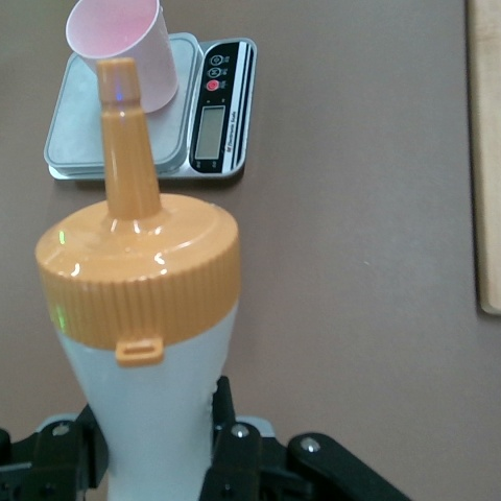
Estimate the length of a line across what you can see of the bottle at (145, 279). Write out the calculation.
True size ≈ 4.7 cm
Endpoints: (42, 279), (239, 279)
Size in pixels = 239 - 42 = 197 px
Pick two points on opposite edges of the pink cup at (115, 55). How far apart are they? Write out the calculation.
True size ≈ 6.7 cm
Endpoints: (86, 62), (169, 44)
Size in pixels = √((169 - 86)² + (62 - 44)²) = 85 px
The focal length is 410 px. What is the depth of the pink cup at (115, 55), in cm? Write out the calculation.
Depth = focal length · true size / size in pixels = 410 · 6.7 / 85 = 32.3 cm
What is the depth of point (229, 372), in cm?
32.1
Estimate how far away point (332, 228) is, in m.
0.329
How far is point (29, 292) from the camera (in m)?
0.400
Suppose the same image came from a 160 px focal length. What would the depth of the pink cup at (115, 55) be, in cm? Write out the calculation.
Depth = focal length · true size / size in pixels = 160 · 6.7 / 85 = 12.6 cm
